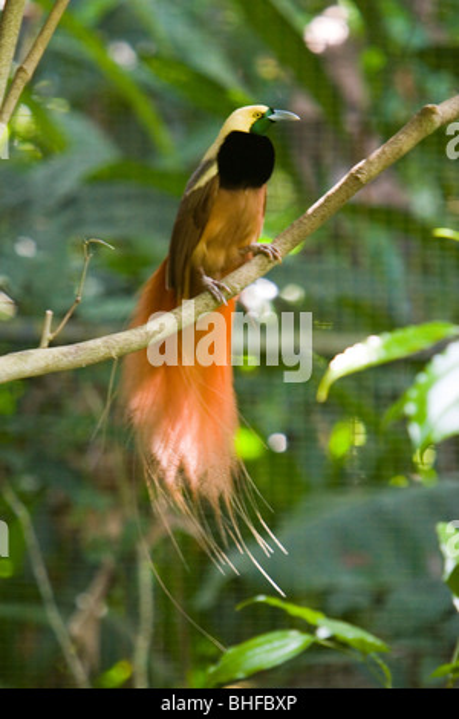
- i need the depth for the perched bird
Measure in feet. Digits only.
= 5.1
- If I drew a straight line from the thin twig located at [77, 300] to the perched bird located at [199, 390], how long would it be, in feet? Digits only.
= 1.0
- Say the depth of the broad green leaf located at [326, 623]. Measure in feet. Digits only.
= 5.1
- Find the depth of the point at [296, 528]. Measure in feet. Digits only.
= 6.4
